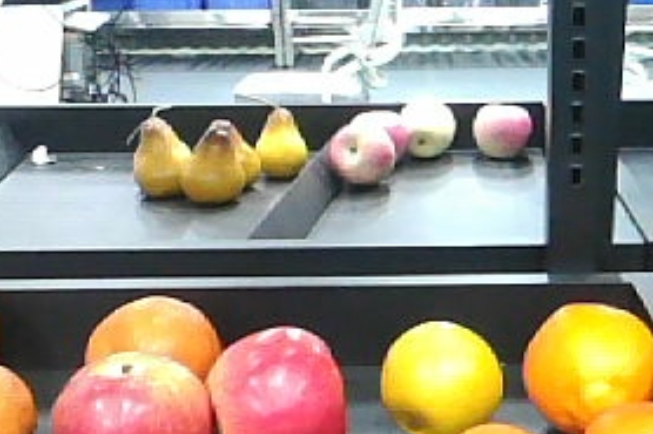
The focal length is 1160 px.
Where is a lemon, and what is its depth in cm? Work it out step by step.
Pixel: (442, 376)
Endpoints: (391, 412), (489, 346)
Span in pixels = √((489 - 391)² + (412 - 346)²) = 118 px
Actual span ≈ 7.7 cm
Depth = focal length × actual span / span in pixels = 1160 × 7.7 / 118 = 75.7 cm
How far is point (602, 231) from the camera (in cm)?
92.7
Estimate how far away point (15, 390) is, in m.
0.740
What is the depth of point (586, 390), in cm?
75.1
